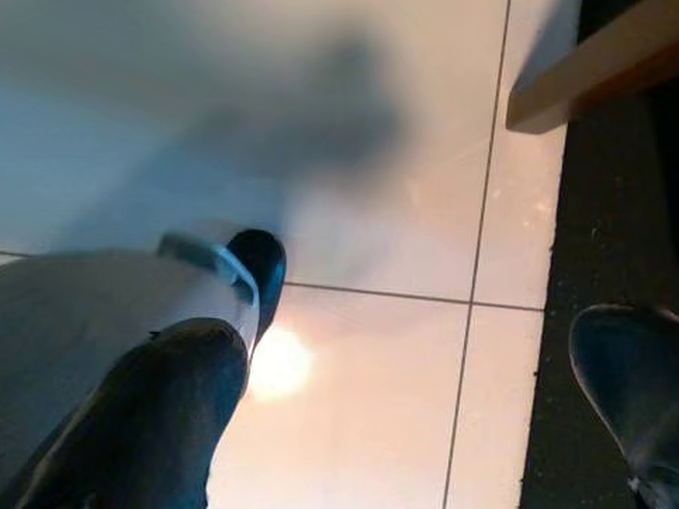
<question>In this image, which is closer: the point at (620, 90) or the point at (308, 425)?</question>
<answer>The point at (620, 90).</answer>
